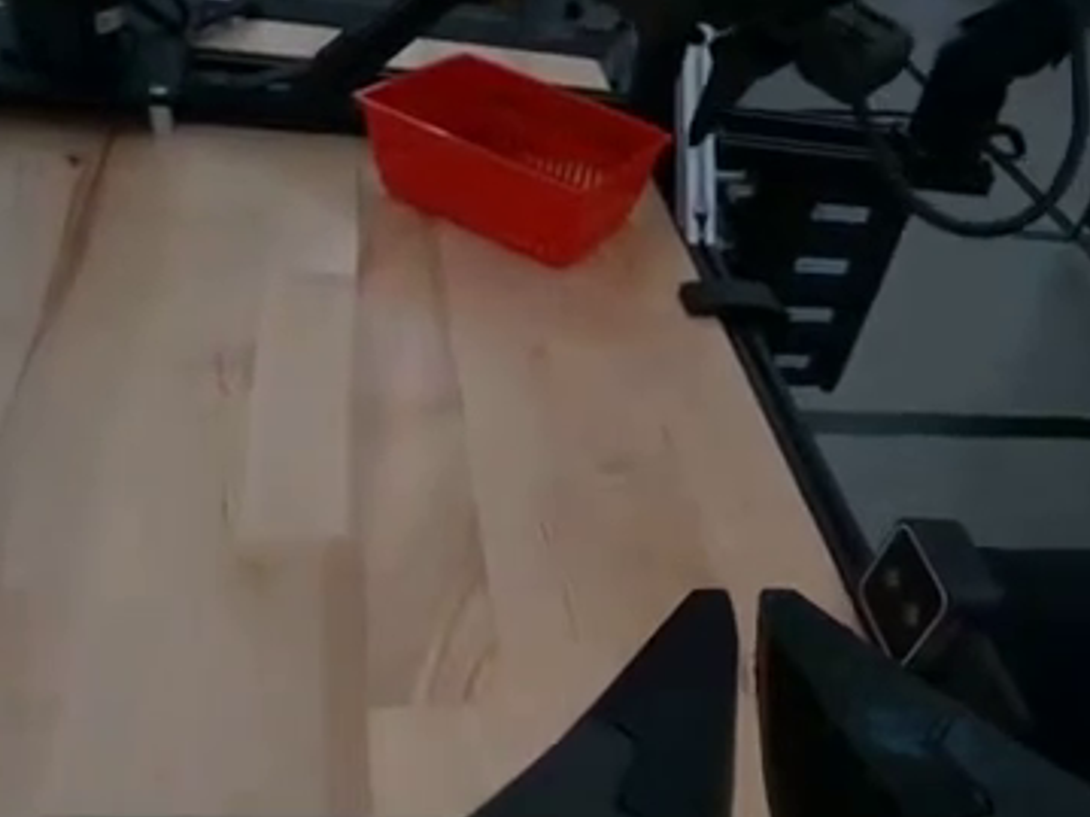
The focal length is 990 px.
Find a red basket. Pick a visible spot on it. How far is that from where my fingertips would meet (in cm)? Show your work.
Where the fingertips would meet: pixel (756, 644), depth ≈ 11.0 cm
Red basket: pixel (526, 129), depth ≈ 63.3 cm
Forward = object depth - fingertip depth = 63.3 - 11.0 = 52.3 cm
Right of the fingertips ≈ -10.0 cm
Down from the fingertips ≈ -24.0 cm
Total distance = √(forward² + right² + down²) = √(52.3² + (-10.0)² + (-24.0)²) = 58.4 cm
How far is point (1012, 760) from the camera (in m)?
0.068
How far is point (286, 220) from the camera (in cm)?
54.7
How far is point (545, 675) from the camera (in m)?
0.359
